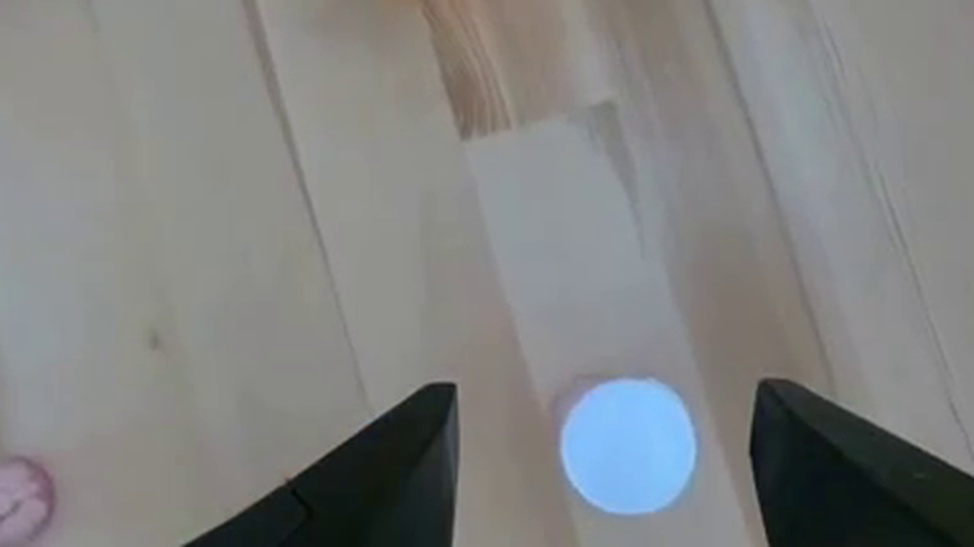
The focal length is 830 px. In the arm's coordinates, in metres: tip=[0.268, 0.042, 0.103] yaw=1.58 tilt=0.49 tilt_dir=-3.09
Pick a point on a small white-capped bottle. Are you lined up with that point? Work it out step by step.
Small white-capped bottle: at (626, 446)
Spot straight below the gripper: (593, 412)
Offset right in the picture ≈ 0.006 m
Offset up in the picture ≈ -0.006 m
Picture right, in the arm's axes = (cos(yaw), sin(yaw)) = (cos(1.58), sin(1.58)) = (-0.009, 1.000)
Picture up, in the arm's axes = (-sin(yaw), cos(yaw)) = (-1.000, -0.009)
Move = offset right · picture right + offset up · picture up = 0.006 · (-0.009, 1.000) + (-0.006) · (-1.000, -0.009) = (0.006, 0.006) m
Target = tip + move = (0.268, 0.042) + (0.006, 0.006) = (0.274, 0.048) m
Length of the move = √(0.006² + 0.006²) = 0.008 m
Lined up (within 0.02 m)? 0.008 < 0.02, so yes
